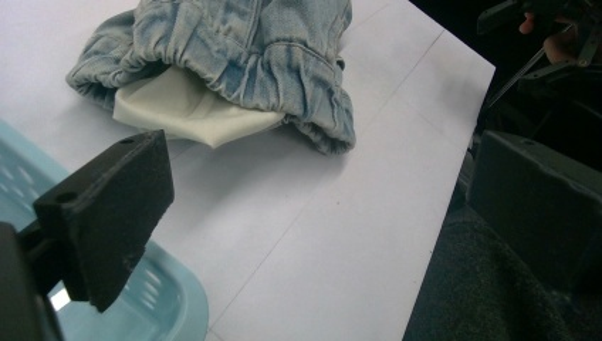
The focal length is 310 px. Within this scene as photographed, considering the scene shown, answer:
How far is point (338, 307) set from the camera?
20.4 cm

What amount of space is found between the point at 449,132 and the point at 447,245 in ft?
0.514

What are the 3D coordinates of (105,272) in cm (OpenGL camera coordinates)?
(-4.1, -2.1, -6.4)

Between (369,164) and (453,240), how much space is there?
9.7 centimetres

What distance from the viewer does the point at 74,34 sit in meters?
0.232

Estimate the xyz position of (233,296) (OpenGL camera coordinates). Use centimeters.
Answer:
(-4.0, -7.5, -18.3)

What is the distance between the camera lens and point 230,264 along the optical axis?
19.2cm

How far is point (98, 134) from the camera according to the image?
7.88 inches

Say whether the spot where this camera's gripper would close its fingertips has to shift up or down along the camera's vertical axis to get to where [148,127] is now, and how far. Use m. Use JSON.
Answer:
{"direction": "up", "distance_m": 0.019}

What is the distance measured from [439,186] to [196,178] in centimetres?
23.2

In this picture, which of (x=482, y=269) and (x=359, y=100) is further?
(x=359, y=100)

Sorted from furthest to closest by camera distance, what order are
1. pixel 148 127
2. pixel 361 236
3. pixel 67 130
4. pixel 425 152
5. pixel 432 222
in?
pixel 425 152
pixel 432 222
pixel 361 236
pixel 67 130
pixel 148 127

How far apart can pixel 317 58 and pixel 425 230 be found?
0.174 meters

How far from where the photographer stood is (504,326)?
21.7 cm

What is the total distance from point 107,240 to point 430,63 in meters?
0.462

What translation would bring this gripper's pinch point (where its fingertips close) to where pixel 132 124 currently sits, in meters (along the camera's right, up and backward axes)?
(-0.098, 0.021, -0.062)

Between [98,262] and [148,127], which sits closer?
[98,262]

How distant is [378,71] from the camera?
0.369 meters

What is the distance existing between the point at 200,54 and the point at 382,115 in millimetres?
212

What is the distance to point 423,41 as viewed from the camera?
456 mm

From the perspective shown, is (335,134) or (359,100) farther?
(359,100)

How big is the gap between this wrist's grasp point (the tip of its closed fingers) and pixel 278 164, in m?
0.139

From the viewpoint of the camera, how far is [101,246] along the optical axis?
62 millimetres

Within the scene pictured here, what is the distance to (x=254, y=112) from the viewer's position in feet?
0.607

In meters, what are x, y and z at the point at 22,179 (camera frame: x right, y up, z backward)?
(-0.107, -0.003, -0.118)

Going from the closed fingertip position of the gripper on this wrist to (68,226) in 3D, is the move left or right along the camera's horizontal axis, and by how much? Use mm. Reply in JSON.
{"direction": "left", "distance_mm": 46}

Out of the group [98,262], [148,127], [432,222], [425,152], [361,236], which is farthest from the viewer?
[425,152]
